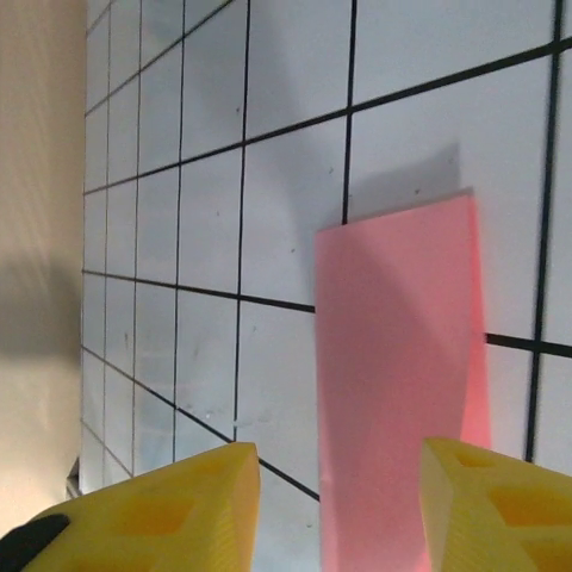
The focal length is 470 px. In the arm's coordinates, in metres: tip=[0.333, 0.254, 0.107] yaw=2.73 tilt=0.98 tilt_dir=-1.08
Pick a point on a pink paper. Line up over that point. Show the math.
Pink paper: pixel (399, 300)
Going straight down, the gripper lands at: (557, 404)
Gap right in the picture ≈ -0.066 m
Gap up in the picture ≈ 0.038 m
Picture right, in the arm's axes = (cos(yaw), sin(yaw)) = (cos(2.73), sin(2.73)) = (-0.916, 0.400)
Picture up, in the arm's axes = (-sin(yaw), cos(yaw)) = (-0.400, -0.916)
Move = gap right · picture right + gap up · picture up = -0.066 · (-0.916, 0.400) + 0.038 · (-0.400, -0.916) = (0.045, -0.061) m
Target = tip + move = (0.333, 0.254) + (0.045, -0.061) = (0.378, 0.193) m
Length of the move = √(0.045² + (-0.061)²) = 0.076 m
Lined up before moving (within 0.02 m)? 0.076 ≥ 0.02, so no
